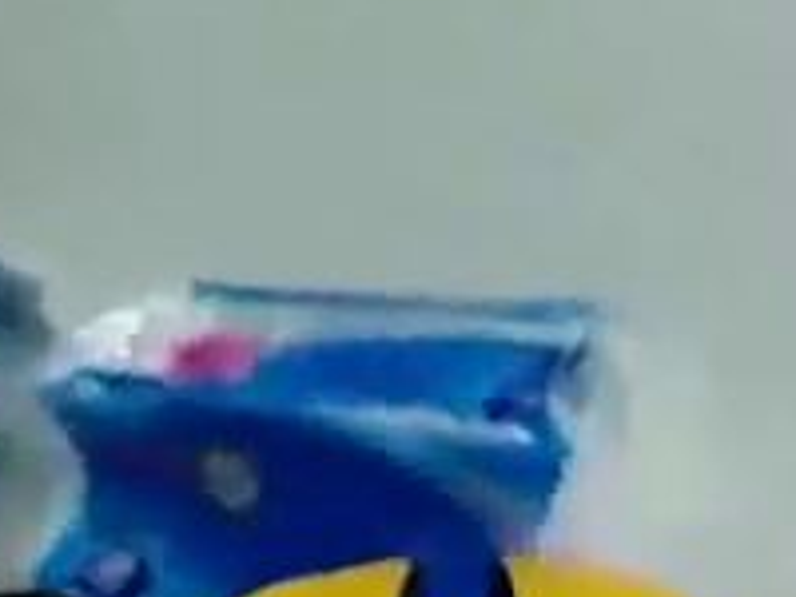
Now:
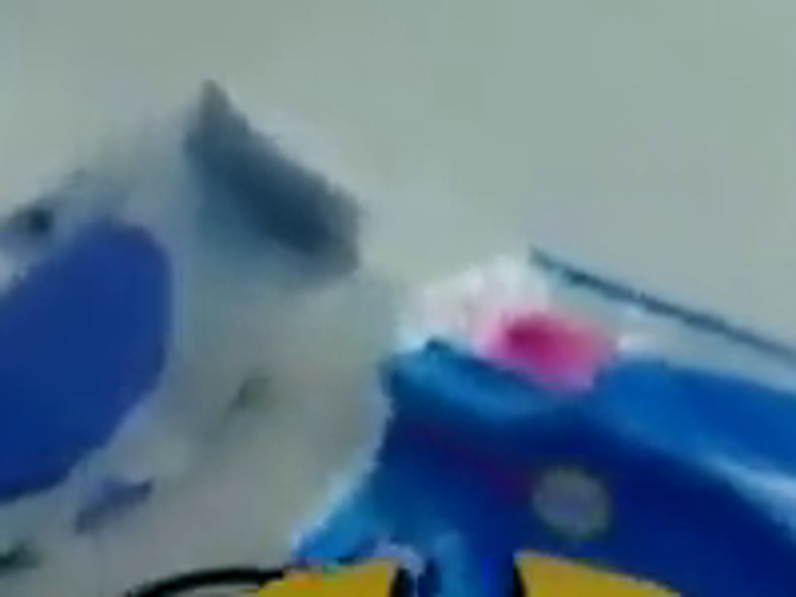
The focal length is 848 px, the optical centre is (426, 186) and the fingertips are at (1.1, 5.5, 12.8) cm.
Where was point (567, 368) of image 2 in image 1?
[228, 370]
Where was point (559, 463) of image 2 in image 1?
[205, 449]
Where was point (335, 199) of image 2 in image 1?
[26, 283]
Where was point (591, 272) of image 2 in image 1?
[245, 288]
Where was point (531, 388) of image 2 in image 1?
[167, 388]
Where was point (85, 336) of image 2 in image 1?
out of view
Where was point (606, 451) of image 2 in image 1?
[235, 426]
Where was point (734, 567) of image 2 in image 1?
[366, 499]
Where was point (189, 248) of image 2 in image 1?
out of view
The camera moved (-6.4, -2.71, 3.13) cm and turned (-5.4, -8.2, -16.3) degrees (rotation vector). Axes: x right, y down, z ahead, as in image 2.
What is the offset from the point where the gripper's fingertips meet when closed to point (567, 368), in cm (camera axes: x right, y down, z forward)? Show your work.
In image 1: (228, 370)
Lens distortion: small
Without the rotation = (228, 370) rotated by (5.4, 8.2, 16.3) degrees = (322, 242)
Disparity in x = 322 - 567 = -245 px
Pixels from centre = 322 - 426 = -104 px
Depth = (focal length × move right - pixels from centre × move ahead) / disparity = (848 × (-6.4) - (-104) × 3.13) / (-245) = (-5427.2 - (-325.52)) / (-245) = -5101.68 / (-245) = 20.8 cm
Right of the camera = (x - centre x) × depth / focal length = (567 - 426) × 20.8 / 848 = 3.5 cm
Down from the camera = (y - centre y) × depth / focal length = (368 - 186) × 20.8 / 848 = 4.5 cm
Offset = (right, down, depth) - fingertips = (3.5, 4.5, 20.8) - (1.1, 5.5, 12.8) = (2.4, -1.0, 8.0) cm
Would the fingertips close on that exact spot? no
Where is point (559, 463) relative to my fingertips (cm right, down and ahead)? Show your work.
In image 1: (205, 449)
Lens distortion: too large to triangulate
Depth by eye ≈ 16.7 cm
Right of the camera ≈ 2.7 cm
Down from the camera ≈ 5.7 cm
Offset = (right, down, depth) - fingertips = (2.7, 5.7, 16.7) - (1.1, 5.5, 12.8) = (1.6, 0.2, 3.9) cm
Would the fingertips close on that exact spot? no
